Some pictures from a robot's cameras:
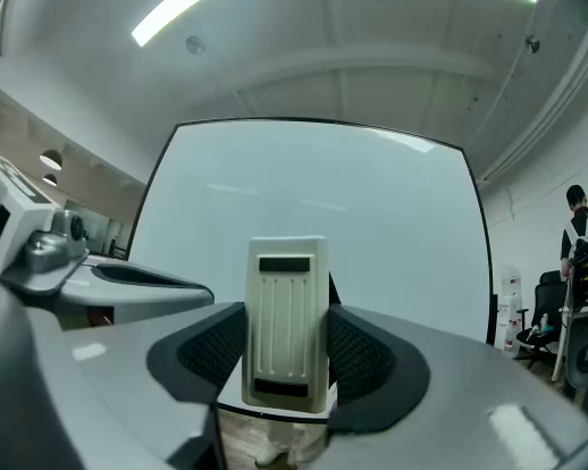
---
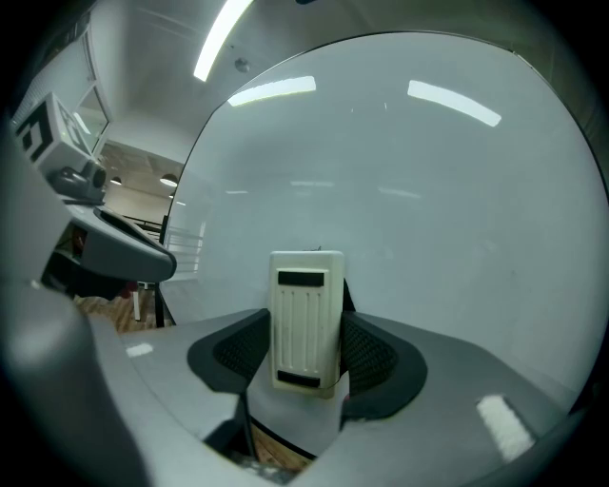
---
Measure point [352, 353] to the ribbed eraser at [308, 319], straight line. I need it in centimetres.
3.4 cm
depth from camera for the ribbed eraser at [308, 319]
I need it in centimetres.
8.5 cm
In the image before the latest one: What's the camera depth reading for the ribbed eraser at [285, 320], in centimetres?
9.5 cm
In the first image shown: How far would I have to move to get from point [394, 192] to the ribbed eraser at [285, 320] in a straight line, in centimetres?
55.1 cm
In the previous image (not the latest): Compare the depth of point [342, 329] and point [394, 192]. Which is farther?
point [394, 192]
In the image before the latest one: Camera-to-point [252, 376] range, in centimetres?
9.1 cm
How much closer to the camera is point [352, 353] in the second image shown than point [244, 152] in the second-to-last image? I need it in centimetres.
47.2 cm
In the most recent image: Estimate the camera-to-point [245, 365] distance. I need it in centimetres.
6.2 cm
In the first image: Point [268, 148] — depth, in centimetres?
54.3 cm
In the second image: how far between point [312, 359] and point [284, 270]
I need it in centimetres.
6.4 cm
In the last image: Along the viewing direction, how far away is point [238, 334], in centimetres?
6.0 cm
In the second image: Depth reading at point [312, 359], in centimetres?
8.0 cm
